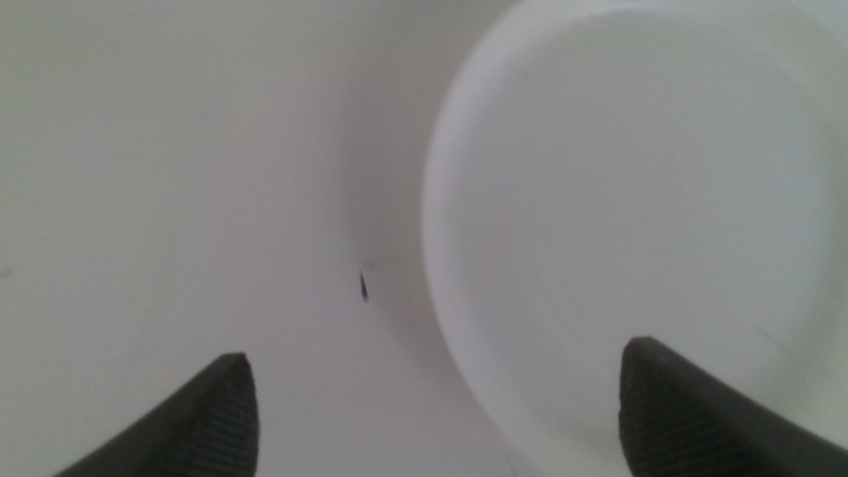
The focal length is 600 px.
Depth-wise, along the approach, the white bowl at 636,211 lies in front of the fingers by 12.0 centimetres.
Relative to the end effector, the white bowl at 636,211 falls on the right.
